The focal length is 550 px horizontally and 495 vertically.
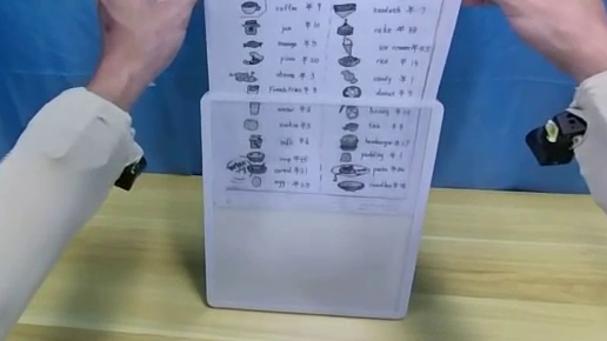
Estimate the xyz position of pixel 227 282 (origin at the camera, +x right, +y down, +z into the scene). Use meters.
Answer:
(-0.088, 0.139, 0.650)

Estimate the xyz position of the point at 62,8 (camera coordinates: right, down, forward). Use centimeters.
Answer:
(-27.7, -20.4, 58.9)

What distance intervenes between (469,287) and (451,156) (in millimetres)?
186

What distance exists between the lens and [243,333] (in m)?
0.665

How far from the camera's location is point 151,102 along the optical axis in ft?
2.256

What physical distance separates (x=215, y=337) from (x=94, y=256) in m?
0.198

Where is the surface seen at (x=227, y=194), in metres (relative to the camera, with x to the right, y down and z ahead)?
(-0.080, 0.027, 0.588)

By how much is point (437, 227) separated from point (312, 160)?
0.317 meters

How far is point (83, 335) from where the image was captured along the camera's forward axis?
0.644 m

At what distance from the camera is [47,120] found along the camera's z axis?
1.109 ft

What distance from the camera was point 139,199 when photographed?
2.586 feet

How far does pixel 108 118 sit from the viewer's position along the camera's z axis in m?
0.340

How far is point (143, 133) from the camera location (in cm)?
73.4

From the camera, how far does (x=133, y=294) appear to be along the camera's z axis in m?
0.680

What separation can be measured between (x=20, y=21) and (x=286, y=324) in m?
0.504

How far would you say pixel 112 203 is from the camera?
30.64 inches
